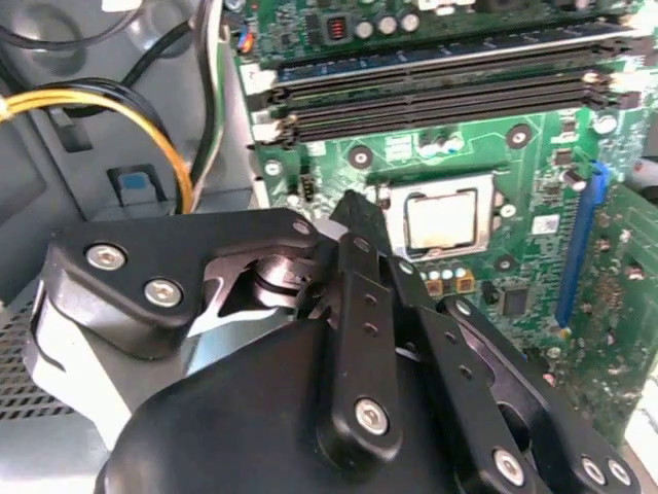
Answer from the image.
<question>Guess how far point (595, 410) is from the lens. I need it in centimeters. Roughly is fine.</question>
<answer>roughly 22 cm</answer>
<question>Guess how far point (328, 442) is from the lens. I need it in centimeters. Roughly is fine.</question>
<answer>roughly 6 cm</answer>
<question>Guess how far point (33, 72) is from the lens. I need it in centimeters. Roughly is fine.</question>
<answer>roughly 19 cm</answer>
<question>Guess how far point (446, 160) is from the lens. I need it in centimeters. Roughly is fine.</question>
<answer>roughly 20 cm</answer>
